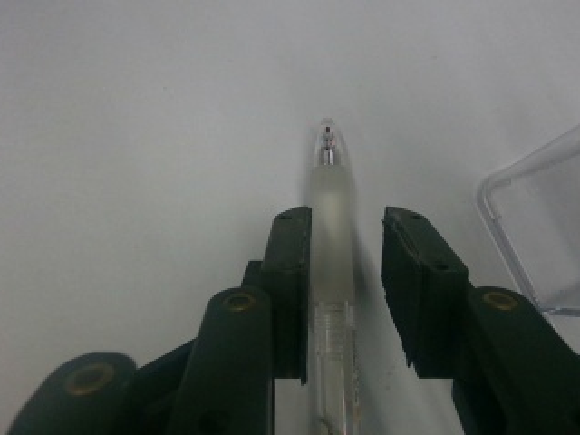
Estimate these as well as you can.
nearest pick (pixel (223,222), pixel (448,263)): Pixel (448,263).
sensor-to-pixel (263,249) distance: 0.12 m.
more distant: pixel (488,330) or pixel (495,229): Pixel (495,229).
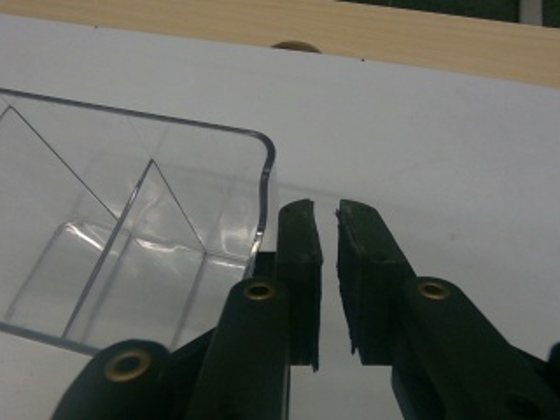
nearest pick (the box at (265,175), pixel (130,100)): The box at (265,175).
sensor-to-pixel (422,324) distance: 0.06 m.
more distant: pixel (18,249) or pixel (4,403): Pixel (18,249).
